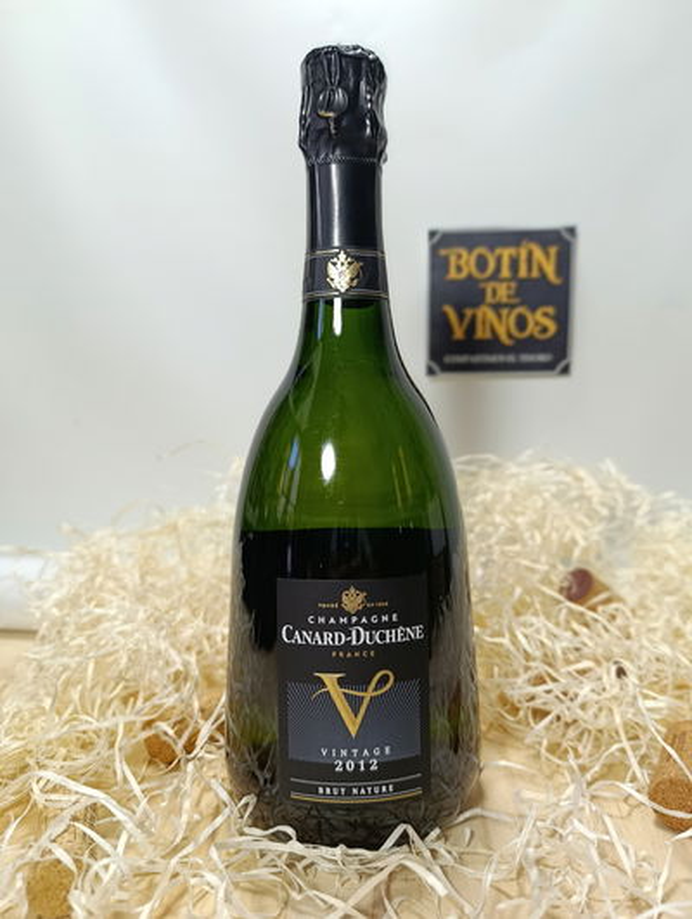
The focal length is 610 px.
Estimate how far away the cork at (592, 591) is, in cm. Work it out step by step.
Edges: (568, 572), (607, 605)
True size ≈ 3.4 cm
Size in the image = √((607 - 568)² + (605 - 572)²) = 51 px
Depth = focal length × true size / size in the image = 610 × 3.4 / 51 = 40.7 cm
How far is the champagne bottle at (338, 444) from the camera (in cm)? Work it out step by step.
Edges: (358, 45), (358, 849)
True size ≈ 32.6 cm
Size in the image = 849 - 45 = 804 px
Depth = focal length × true size / size in the image = 610 × 32.6 / 804 = 24.7 cm
